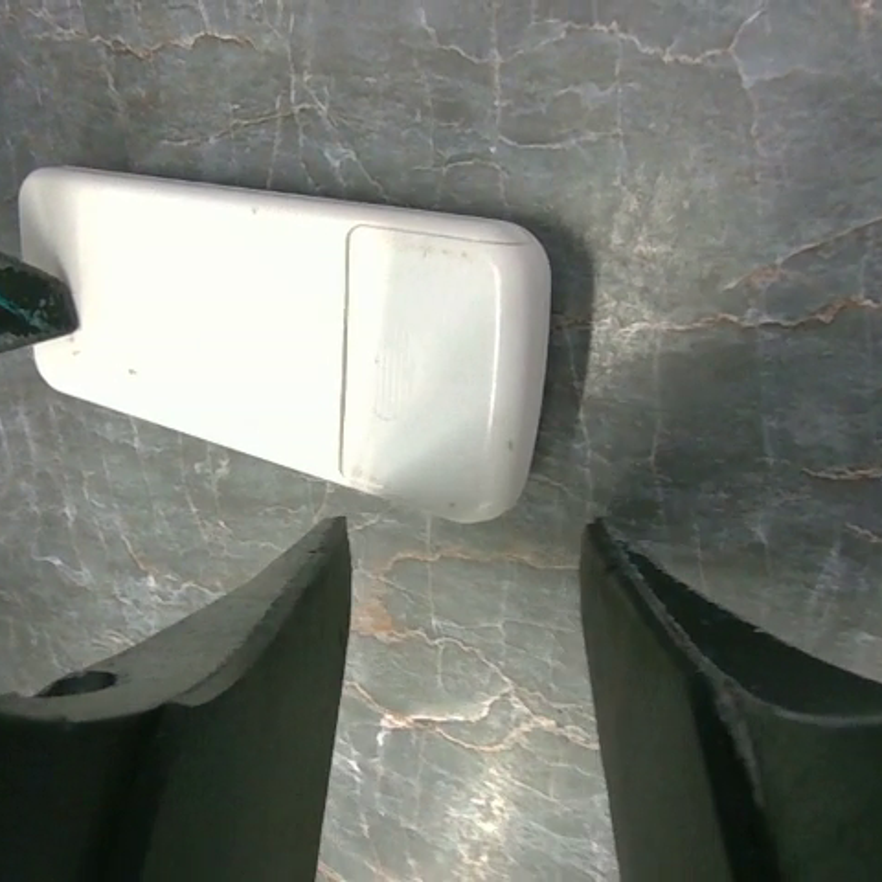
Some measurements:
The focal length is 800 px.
### Left or right: where is the thin white plastic battery cover at (315, 329) relative to the jaws? Answer in JSON.
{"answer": "left"}

### How far does the TCP still need to travel forward to reach the level of the thin white plastic battery cover at (315, 329)? Measure in inches. Round it. Answer in JSON.
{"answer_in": 1}

